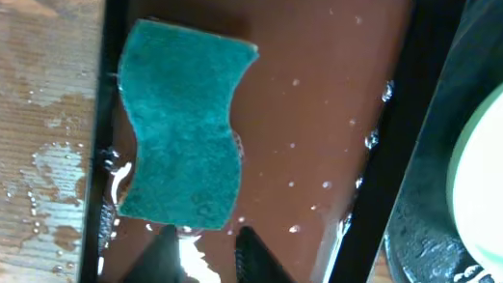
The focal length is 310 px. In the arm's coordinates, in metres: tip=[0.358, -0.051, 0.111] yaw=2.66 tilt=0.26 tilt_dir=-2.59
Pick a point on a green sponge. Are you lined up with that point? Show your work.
Green sponge: at (185, 135)
Where the gripper would land: (185, 153)
Offset right in the picture ≈ 0.000 m
Offset up in the picture ≈ 0.010 m
Picture right, in the arm's axes = (cos(yaw), sin(yaw)) = (cos(2.66), sin(2.66)) = (-0.886, 0.463)
Picture up, in the arm's axes = (-sin(yaw), cos(yaw)) = (-0.463, -0.886)
Move = offset right · picture right + offset up · picture up = 0.000 · (-0.886, 0.463) + 0.010 · (-0.463, -0.886) = (-0.005, -0.009) m
Goal = tip + move = (0.358, -0.051) + (-0.005, -0.009) = (0.353, -0.060) m
Distance to move = √((-0.005)² + (-0.009)²) = 0.010 m
Lined up (within 0.02 m)? 0.010 < 0.02, so yes
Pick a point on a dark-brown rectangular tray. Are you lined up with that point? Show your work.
Dark-brown rectangular tray: at (311, 101)
Where the gripper would land: (185, 153)
Offset right in the picture ≈ 0.086 m
Offset up in the picture ≈ 0.026 m
Picture right, in the arm's axes = (cos(yaw), sin(yaw)) = (cos(2.66), sin(2.66)) = (-0.886, 0.463)
Picture up, in the arm's axes = (-sin(yaw), cos(yaw)) = (-0.463, -0.886)
Move = offset right · picture right + offset up · picture up = 0.086 · (-0.886, 0.463) + 0.026 · (-0.463, -0.886) = (-0.088, 0.017) m
Goal = tip + move = (0.358, -0.051) + (-0.088, 0.017) = (0.270, -0.034) m
Distance to move = √((-0.088)² + 0.017²) = 0.090 m
Lined up (within 0.02 m)? 0.090 ≥ 0.02, so no
